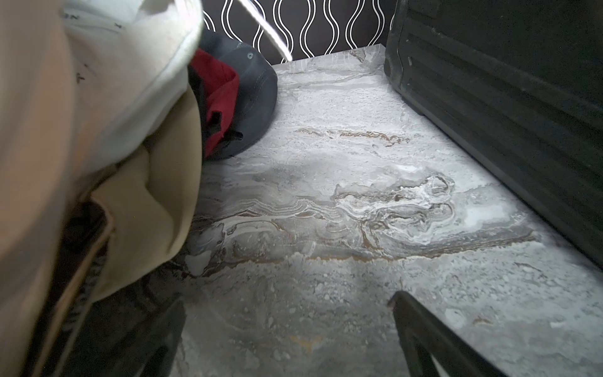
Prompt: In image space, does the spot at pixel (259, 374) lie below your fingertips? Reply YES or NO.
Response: YES

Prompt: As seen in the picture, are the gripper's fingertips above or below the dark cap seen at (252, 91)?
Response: below

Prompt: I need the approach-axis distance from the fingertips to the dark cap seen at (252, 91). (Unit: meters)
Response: 0.213 m

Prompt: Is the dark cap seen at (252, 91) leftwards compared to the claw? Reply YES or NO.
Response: YES

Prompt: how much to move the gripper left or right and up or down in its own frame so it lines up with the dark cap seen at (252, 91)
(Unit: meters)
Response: 0.051 m to the left, 0.067 m up

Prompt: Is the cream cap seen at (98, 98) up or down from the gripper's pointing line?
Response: up

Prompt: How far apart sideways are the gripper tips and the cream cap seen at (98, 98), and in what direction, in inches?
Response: 3.2 in to the left

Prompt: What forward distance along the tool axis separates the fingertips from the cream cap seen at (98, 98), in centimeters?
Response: 3.1 cm

